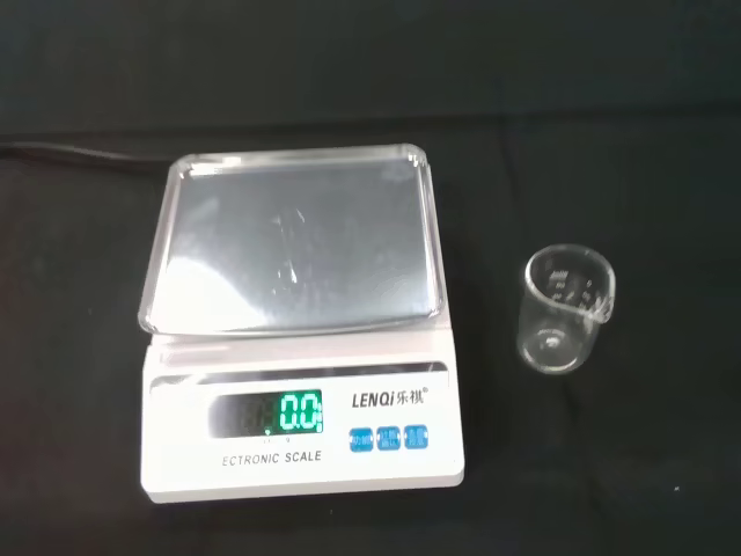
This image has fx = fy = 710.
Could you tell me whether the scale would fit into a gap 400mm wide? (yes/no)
yes

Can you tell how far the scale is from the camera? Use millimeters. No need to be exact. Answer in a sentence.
The range from the camera to the scale is 423mm.

